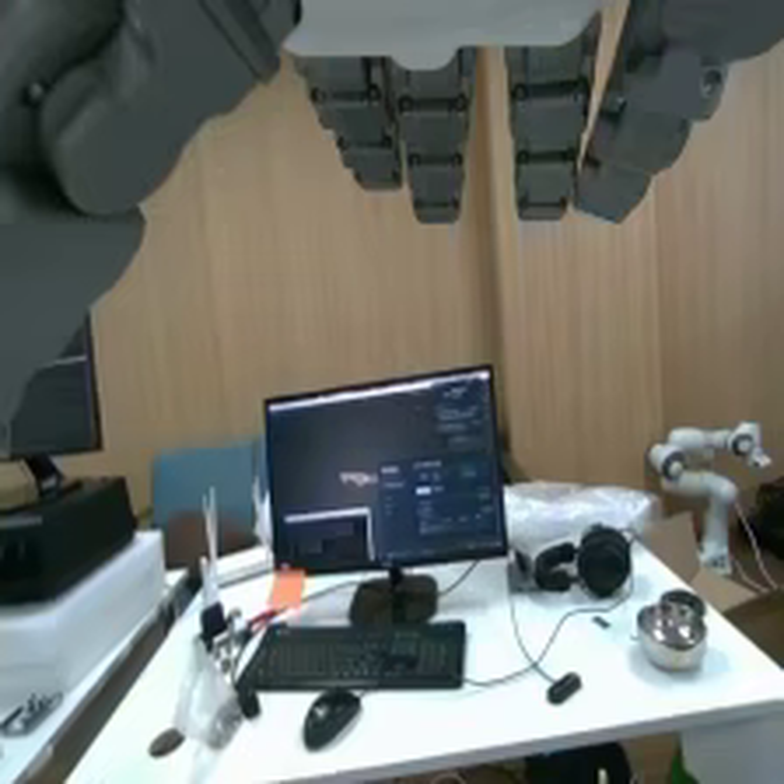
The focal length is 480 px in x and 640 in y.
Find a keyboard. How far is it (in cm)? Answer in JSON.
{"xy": [411, 656], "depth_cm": 94.0}
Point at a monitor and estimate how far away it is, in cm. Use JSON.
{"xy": [393, 477], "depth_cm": 111.0}
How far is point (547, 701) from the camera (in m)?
0.808
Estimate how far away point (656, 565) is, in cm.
113.1
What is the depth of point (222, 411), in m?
2.867
